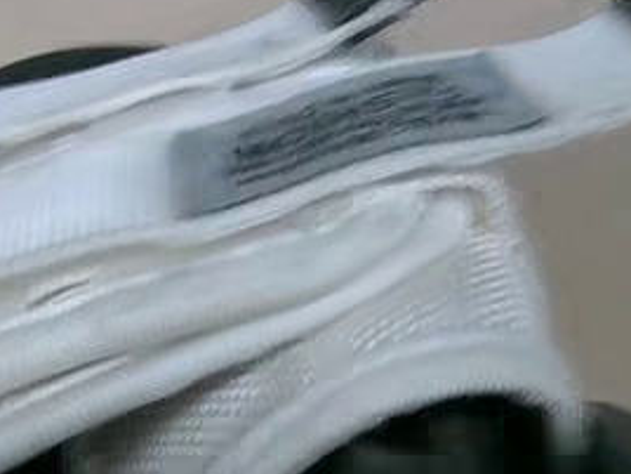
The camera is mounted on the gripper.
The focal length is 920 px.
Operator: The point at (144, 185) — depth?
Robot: 112 mm
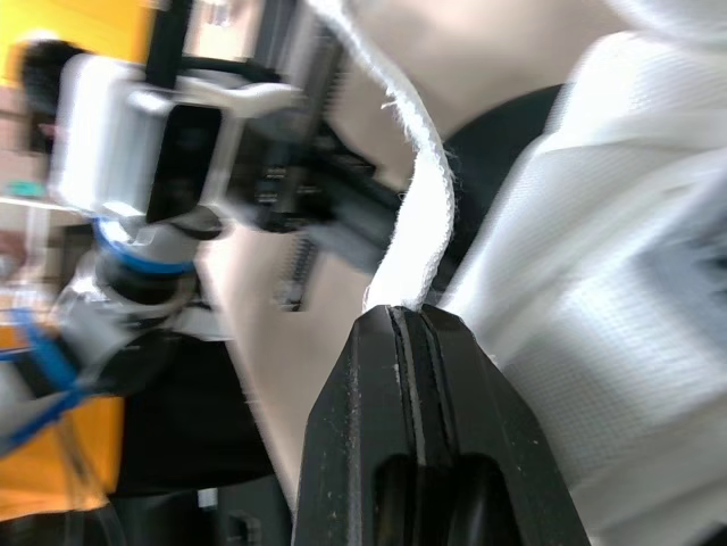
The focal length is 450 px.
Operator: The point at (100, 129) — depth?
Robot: 130 mm
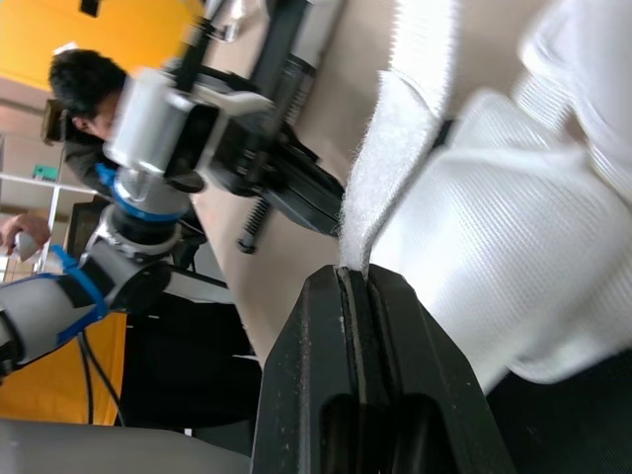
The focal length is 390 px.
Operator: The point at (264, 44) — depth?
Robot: 381 mm
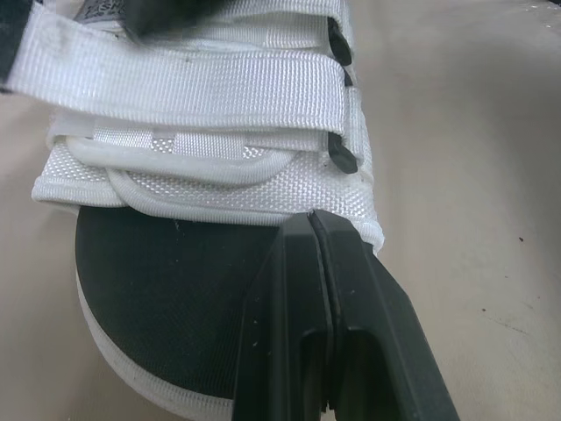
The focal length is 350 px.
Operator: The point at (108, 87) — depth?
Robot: 97 mm
